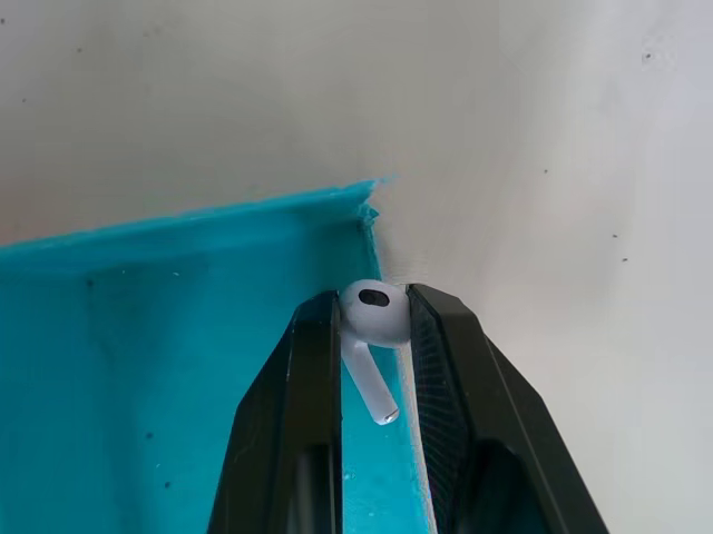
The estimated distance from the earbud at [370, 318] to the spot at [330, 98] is 62 mm.
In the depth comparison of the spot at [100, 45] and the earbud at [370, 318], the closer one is the earbud at [370, 318].
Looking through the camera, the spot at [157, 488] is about 121 mm away.
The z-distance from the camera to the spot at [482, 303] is 118 mm.
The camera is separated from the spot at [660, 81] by 120 mm.
